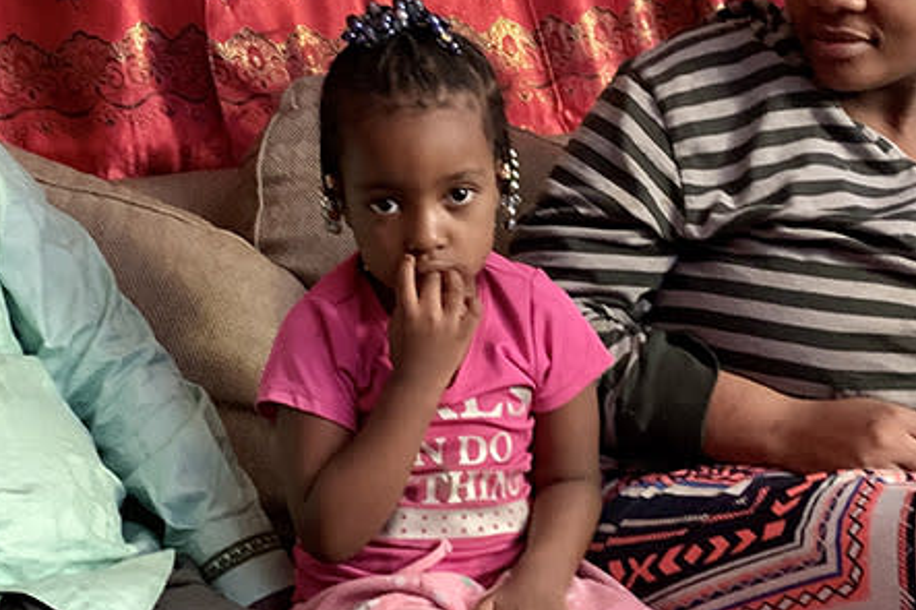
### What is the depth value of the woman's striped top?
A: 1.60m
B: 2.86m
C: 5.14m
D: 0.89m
B

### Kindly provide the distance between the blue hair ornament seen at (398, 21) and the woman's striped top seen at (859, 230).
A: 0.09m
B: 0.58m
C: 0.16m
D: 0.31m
B

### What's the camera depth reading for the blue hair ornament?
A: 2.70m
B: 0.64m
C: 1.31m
A

